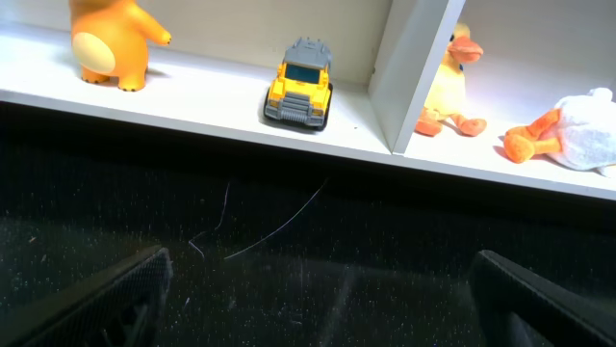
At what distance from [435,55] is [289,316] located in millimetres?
238

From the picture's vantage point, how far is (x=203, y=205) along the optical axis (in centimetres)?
33.1

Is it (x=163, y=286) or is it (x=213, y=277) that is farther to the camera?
(x=213, y=277)

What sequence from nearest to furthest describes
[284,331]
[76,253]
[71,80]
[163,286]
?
[163,286], [284,331], [76,253], [71,80]

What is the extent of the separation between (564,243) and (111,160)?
56.0 cm

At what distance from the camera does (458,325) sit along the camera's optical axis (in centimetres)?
26.1

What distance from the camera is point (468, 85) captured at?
16.17 inches

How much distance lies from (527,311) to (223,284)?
0.226 meters

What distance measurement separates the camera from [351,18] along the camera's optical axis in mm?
411

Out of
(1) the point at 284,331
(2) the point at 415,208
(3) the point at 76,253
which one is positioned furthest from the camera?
(2) the point at 415,208

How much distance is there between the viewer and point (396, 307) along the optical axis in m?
0.266

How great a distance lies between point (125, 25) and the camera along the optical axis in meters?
0.289

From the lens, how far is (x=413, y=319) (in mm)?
259

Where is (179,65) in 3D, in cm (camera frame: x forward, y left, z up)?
(40.2, 15.8, 14.1)

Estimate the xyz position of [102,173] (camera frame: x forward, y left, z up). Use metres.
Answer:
(0.346, 0.222, 0.001)

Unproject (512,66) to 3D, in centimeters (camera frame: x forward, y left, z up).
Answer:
(39.7, -27.2, 13.9)

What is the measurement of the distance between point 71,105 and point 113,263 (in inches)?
5.94

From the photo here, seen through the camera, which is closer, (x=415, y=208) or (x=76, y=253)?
(x=76, y=253)

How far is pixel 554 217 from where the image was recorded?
1.394 ft

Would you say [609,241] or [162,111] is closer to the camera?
[162,111]

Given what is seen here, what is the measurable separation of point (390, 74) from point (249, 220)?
221 mm

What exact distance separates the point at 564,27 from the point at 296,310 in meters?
0.447

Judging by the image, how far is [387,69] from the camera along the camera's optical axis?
0.359 metres
